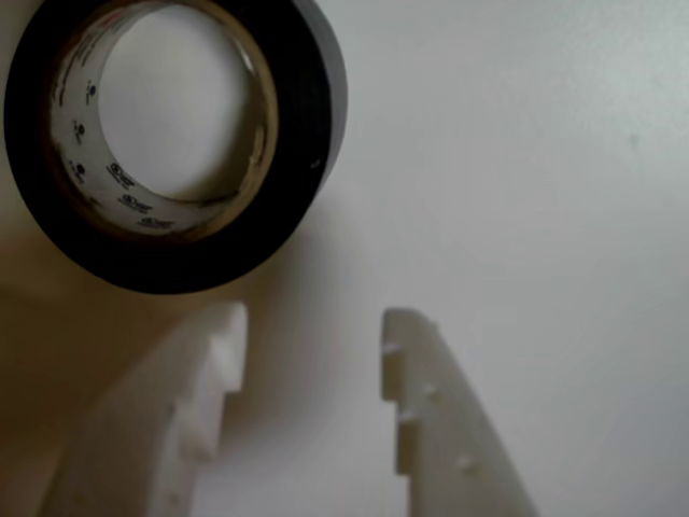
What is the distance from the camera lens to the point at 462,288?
132 millimetres

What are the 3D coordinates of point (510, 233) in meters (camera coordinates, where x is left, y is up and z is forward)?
(-0.083, 0.012, 0.127)

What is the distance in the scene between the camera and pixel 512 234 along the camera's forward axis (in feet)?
0.416

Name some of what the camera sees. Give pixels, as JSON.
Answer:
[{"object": "black tape roll", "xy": [160, 139]}]

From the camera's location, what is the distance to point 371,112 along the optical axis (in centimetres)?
11.5

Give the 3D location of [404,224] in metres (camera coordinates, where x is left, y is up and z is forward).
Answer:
(-0.032, 0.016, 0.126)

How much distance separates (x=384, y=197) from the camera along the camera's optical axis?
123 millimetres

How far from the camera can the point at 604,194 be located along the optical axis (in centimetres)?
12.3

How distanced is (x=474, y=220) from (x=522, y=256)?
3.1cm

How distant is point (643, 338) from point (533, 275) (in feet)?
0.250

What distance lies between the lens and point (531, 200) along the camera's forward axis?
12.4 centimetres

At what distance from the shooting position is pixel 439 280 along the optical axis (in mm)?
131

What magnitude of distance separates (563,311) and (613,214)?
52mm

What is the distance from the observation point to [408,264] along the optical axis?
0.425ft

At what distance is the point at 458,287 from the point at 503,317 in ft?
0.098
